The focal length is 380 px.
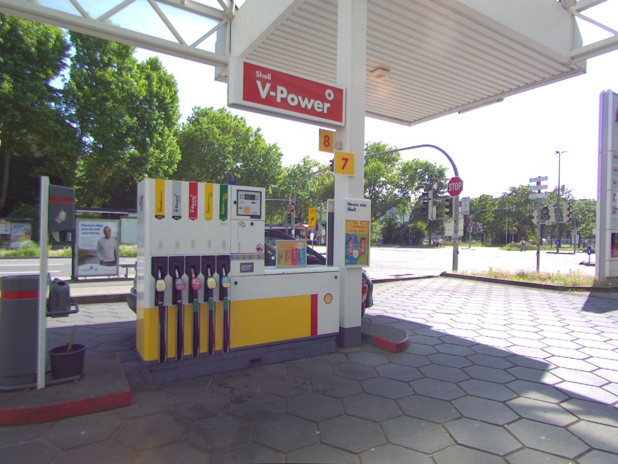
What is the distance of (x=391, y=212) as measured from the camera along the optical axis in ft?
247

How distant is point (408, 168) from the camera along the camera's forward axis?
73.4 m

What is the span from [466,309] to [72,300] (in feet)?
27.0

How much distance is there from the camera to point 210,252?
3.90 m

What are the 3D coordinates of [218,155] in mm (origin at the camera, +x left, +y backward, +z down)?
(12488, -51606, -10041)

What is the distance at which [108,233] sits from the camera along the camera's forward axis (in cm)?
1264

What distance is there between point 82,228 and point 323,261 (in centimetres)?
1037

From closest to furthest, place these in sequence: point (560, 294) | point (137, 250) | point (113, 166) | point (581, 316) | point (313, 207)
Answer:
point (137, 250), point (581, 316), point (560, 294), point (313, 207), point (113, 166)

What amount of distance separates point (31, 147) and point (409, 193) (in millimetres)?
60195

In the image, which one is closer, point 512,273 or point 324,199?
point 324,199

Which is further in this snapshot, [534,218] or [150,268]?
[534,218]

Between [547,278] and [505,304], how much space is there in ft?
18.1

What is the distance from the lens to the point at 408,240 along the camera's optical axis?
225 ft

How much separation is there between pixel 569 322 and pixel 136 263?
710cm

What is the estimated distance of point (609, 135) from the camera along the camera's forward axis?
42.0 feet

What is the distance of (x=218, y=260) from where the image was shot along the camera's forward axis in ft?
12.8

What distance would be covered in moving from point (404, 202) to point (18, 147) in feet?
202

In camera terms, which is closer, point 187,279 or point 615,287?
point 187,279

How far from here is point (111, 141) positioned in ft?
130

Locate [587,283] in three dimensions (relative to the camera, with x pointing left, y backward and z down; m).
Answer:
(-7.97, -11.27, 1.42)

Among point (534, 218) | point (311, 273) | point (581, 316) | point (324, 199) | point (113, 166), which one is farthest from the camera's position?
point (534, 218)

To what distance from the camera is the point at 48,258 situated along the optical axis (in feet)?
64.8

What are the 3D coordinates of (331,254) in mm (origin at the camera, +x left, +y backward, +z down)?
(-295, -5163, 296)
